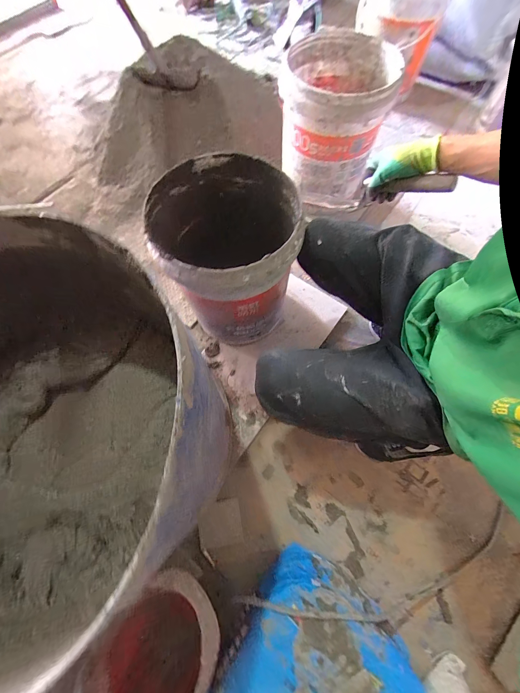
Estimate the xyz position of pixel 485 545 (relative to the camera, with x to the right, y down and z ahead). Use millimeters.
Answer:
(494, 438, 614)

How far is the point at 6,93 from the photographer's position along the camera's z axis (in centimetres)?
110.2

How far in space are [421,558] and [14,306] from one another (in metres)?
0.995

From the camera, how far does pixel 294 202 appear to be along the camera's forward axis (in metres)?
0.553

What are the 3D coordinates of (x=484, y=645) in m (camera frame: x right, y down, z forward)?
(0.444, 0.592, 0.553)

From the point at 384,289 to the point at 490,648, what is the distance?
28.99 inches

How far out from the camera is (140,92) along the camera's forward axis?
89.1cm

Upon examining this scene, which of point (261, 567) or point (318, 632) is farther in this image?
point (261, 567)

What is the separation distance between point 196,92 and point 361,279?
0.910 meters

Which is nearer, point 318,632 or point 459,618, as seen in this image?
point 318,632

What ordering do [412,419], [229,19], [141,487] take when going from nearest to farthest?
1. [412,419]
2. [141,487]
3. [229,19]

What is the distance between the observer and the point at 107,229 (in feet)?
3.073

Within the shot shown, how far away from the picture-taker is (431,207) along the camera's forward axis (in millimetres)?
923

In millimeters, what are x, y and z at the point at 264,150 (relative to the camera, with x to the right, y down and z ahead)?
(15, -723, 1032)

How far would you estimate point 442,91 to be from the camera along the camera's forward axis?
1.050 meters

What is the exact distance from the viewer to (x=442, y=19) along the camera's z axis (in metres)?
0.907

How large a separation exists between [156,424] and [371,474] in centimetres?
52.1

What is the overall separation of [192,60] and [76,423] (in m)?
1.124

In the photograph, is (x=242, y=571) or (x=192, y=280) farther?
(x=242, y=571)

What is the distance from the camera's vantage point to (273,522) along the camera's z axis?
2.134 ft

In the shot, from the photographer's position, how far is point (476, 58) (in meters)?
1.001

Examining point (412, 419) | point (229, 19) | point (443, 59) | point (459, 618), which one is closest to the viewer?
point (412, 419)

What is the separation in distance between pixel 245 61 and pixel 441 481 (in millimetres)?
1642
